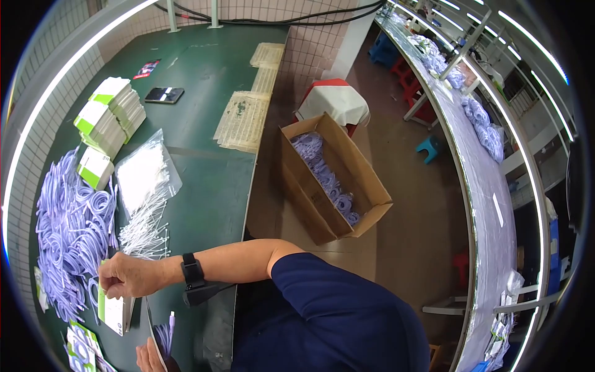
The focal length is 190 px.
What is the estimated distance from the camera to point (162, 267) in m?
0.240

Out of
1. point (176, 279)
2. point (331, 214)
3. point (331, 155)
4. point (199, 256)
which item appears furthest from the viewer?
point (331, 155)

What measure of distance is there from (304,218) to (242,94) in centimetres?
76.0

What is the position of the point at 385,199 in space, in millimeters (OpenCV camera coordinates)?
(477, 80, 886)

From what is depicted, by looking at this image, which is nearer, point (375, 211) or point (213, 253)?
point (213, 253)

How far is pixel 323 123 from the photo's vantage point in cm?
107.7

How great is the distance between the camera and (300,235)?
1227 mm

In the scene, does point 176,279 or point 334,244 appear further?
point 334,244

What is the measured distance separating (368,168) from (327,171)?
0.360 meters

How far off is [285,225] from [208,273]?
958 millimetres

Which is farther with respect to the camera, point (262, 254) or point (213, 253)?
point (262, 254)

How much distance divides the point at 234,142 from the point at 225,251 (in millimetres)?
297

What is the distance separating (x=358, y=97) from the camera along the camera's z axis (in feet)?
3.636

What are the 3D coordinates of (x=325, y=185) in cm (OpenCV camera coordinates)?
(20.9, 1.5, 115.0)

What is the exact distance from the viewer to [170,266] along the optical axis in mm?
248

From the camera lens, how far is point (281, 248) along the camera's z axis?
35.8 centimetres

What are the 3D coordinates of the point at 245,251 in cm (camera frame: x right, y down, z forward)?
(-8.5, 12.6, 33.1)

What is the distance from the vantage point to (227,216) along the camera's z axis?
506mm

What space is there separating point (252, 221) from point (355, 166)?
0.819 meters

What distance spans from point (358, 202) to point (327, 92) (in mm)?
714

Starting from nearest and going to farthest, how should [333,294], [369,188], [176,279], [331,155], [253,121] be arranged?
[333,294], [176,279], [253,121], [369,188], [331,155]

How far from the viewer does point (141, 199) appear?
37.9 centimetres

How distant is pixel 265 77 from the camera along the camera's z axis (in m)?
0.618
